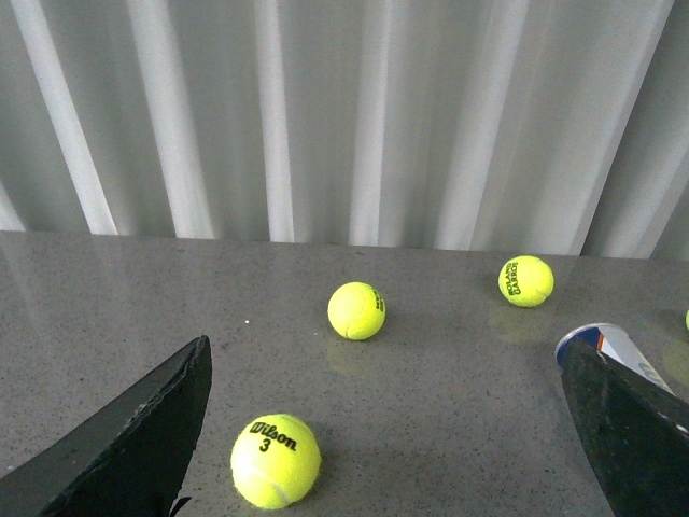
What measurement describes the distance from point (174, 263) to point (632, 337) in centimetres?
63.6

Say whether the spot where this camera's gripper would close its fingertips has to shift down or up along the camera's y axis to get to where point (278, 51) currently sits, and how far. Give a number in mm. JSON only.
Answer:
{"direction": "up", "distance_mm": 295}

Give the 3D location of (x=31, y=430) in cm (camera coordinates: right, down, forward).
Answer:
(-28.1, 14.9, 38.3)

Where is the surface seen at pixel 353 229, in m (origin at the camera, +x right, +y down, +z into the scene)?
(0.016, -0.057, 0.711)

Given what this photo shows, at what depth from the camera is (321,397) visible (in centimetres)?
43.4

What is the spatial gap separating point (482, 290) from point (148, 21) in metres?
0.569

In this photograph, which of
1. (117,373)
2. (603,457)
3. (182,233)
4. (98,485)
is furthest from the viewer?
(182,233)

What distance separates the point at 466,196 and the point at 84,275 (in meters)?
0.572

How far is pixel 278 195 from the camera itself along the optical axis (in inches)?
26.37

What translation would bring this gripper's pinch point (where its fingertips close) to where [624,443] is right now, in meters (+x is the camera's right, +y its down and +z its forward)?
(0.044, 0.012, -0.022)

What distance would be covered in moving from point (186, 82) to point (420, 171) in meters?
0.358

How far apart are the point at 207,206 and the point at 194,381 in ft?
2.082

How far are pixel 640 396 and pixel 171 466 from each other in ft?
0.289

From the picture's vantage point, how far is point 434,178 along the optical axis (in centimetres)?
67.3

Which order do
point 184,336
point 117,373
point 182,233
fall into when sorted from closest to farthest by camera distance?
point 117,373, point 184,336, point 182,233

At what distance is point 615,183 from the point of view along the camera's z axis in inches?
26.45

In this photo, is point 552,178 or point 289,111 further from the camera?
point 552,178

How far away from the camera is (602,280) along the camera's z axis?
2.181 feet

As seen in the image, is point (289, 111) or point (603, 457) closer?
point (603, 457)

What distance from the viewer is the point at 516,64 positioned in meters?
0.558

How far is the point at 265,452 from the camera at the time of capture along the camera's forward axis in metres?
0.312

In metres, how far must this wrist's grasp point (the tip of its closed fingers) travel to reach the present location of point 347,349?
0.403

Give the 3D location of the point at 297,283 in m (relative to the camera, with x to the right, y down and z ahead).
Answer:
(-0.065, 0.027, 0.607)

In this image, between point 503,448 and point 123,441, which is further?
point 503,448

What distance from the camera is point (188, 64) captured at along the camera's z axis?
570 millimetres

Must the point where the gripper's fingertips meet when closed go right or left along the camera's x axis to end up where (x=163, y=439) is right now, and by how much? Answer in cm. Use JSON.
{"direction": "left", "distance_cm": 4.2}

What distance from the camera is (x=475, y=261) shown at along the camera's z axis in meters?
0.693
